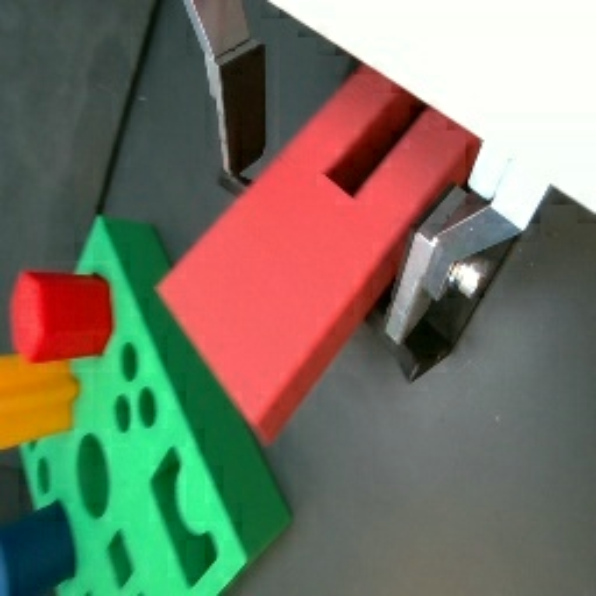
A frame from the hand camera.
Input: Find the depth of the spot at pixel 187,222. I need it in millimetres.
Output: 310 mm.
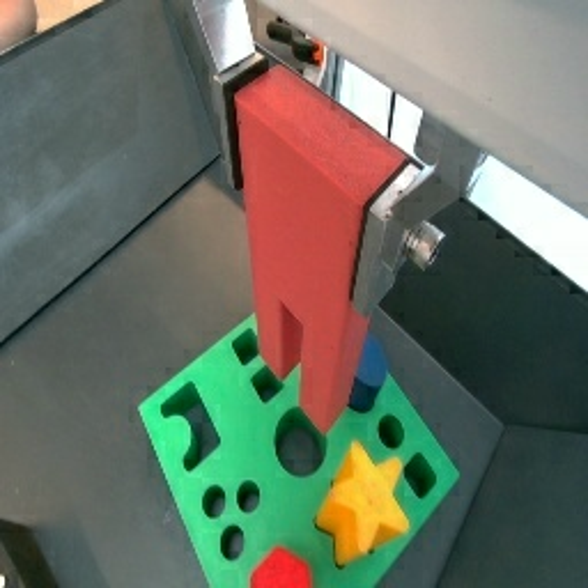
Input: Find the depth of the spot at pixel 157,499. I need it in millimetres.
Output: 374 mm.
